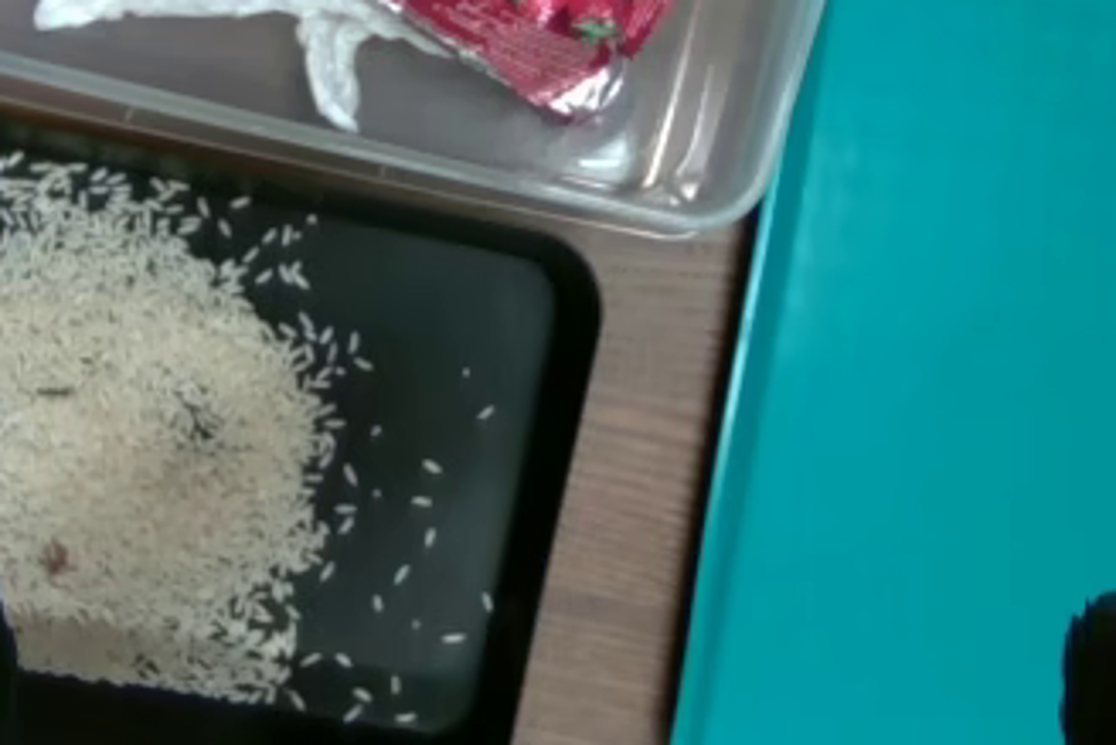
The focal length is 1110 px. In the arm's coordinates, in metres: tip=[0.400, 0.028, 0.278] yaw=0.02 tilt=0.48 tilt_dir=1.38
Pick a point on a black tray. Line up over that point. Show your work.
Black tray: pixel (467, 294)
Going straight down, the gripper lands at: (453, 355)
Error right in the image: about 0.005 m
Error up in the image: about 0.021 m
Image right, in the arm's axes = (cos(yaw), sin(yaw)) = (cos(0.02), sin(0.02)) = (1.000, 0.020)
Image up, in the arm's axes = (-sin(yaw), cos(yaw)) = (-0.020, 1.000)
Move = error right * image right + error up * image up = 0.005 * (1.000, 0.020) + 0.021 * (-0.020, 1.000) = (0.005, 0.021) m
Goal = tip + move = (0.400, 0.028) + (0.005, 0.021) = (0.405, 0.049) m
Distance to move = sqrt(0.005^2 + 0.021^2) = 0.022 m
Lined up to begin with (within 0.02 m)? 0.022 >= 0.02, so no
